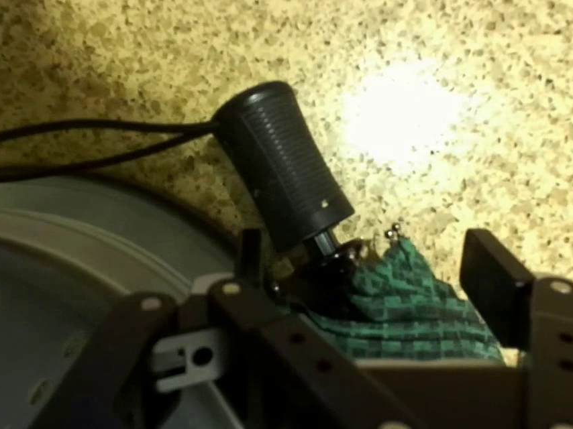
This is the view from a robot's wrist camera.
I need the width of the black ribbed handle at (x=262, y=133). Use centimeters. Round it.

3 centimeters.

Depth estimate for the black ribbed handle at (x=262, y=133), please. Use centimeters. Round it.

17 centimeters.

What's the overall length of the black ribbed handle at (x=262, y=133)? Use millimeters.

55 millimeters.

